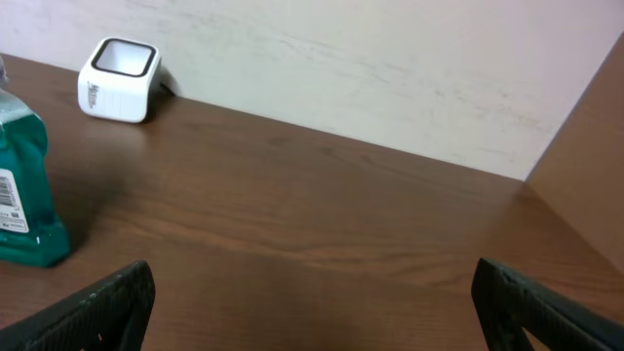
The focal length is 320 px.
- Looking at the image, how far left or right of the fingertips is the bottle at (33,234)? Answer in millimeters.
= 197 left
- Please estimate how far the bottle at (33,234) lies ahead of the gripper tips along its pointing axis. Answer in millimeters. Leave out the unit.
= 112
